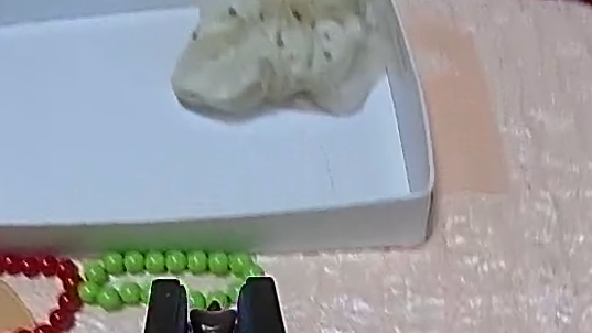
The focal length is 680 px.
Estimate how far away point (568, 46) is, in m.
0.368
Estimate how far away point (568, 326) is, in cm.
23.6
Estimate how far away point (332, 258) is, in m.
0.283
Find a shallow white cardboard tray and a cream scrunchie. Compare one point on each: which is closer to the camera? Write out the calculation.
Shallow white cardboard tray: at (103, 228), depth ~ 28.1 cm
Cream scrunchie: at (284, 41), depth ~ 34.8 cm
Depths: 28.1 < 34.8
Closer: shallow white cardboard tray
